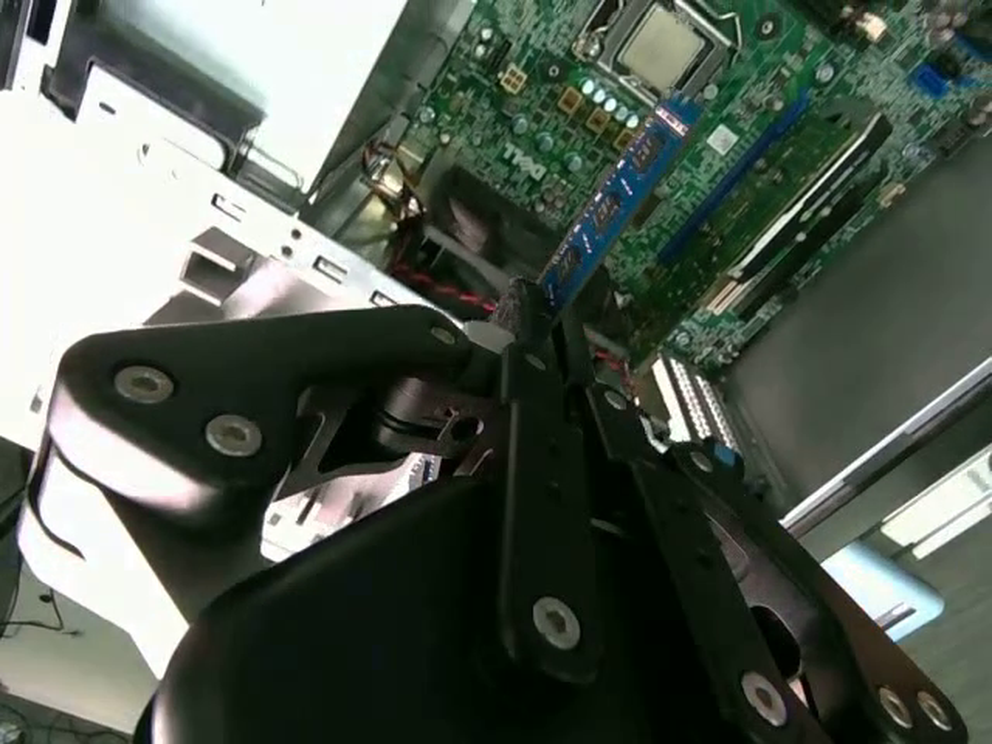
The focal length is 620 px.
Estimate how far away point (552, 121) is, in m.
0.328
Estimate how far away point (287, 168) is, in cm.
20.7
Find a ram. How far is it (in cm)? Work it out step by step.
Position in the image: (622, 194)
Edge pixels: (548, 295), (692, 99)
Size in the image = sqrt((692 - 548)**2 + (295 - 99)**2) = 243 px
Physical size ~ 5.6 cm
Depth = focal length * physical size / size in the image = 620 * 5.6 / 243 = 14.3 cm
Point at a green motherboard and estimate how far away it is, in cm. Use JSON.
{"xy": [543, 76], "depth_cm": 31.6}
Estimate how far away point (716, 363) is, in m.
0.399
